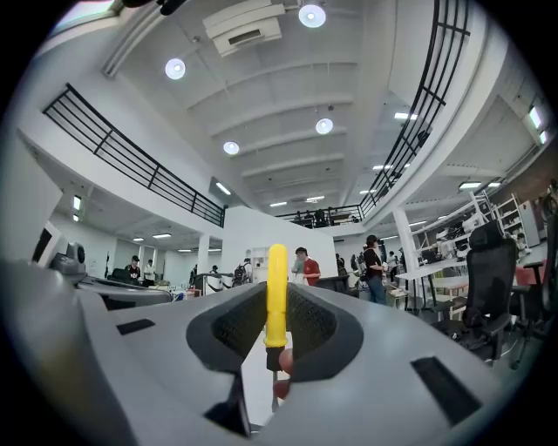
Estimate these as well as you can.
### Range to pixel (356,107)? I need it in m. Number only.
3.325

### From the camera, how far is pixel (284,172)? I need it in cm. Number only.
656.8

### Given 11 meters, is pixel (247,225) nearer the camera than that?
yes

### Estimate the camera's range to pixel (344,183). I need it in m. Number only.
6.486

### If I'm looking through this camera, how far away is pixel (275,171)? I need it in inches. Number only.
254.1

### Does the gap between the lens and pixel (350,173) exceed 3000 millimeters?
yes

